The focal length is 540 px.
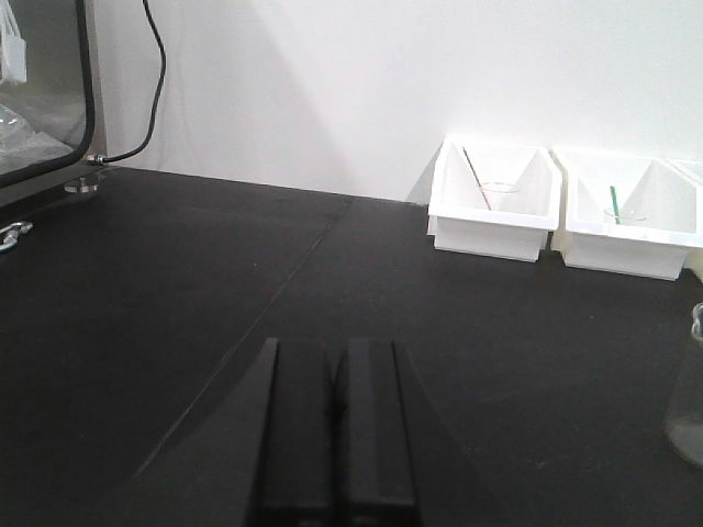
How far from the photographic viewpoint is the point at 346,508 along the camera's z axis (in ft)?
0.230

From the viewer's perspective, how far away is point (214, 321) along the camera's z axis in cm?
51.1

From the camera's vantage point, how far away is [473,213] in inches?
26.75

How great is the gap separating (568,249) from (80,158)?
69.1 centimetres

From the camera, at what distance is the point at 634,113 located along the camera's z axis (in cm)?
81.0

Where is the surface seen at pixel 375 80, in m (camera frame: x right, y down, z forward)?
(0.054, -0.252, 0.862)

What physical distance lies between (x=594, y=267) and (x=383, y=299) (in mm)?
294

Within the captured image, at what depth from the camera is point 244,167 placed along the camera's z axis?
3.120ft

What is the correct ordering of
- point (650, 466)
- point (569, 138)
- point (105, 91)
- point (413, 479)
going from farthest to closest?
point (105, 91), point (569, 138), point (650, 466), point (413, 479)

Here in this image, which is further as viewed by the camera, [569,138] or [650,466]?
[569,138]

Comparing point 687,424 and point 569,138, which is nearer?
point 687,424

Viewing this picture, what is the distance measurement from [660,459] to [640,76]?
0.611 m

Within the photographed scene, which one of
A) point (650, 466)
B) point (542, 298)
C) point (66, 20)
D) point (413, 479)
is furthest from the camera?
point (66, 20)

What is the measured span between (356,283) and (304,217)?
230 millimetres

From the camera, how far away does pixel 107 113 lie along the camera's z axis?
3.145 feet

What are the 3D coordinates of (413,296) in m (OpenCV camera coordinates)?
(0.078, 0.063, 0.583)

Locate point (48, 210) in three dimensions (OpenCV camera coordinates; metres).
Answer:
(-0.414, -0.041, 0.769)

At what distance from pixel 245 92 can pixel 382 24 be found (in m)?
0.250

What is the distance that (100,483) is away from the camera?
32.5 centimetres

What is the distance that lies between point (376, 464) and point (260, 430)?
0.059 ft

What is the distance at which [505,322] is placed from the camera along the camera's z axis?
542 millimetres

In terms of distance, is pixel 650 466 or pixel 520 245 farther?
pixel 520 245

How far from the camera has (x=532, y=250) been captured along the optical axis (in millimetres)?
693
